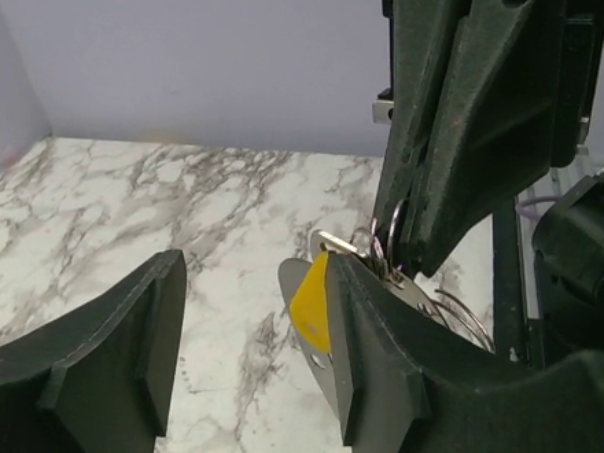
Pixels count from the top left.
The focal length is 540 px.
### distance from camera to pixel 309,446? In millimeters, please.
429

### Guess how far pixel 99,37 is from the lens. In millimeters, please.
766

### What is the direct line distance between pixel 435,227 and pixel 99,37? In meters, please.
0.761

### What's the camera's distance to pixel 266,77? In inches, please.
29.4

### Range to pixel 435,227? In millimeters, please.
141

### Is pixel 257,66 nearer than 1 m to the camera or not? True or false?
true

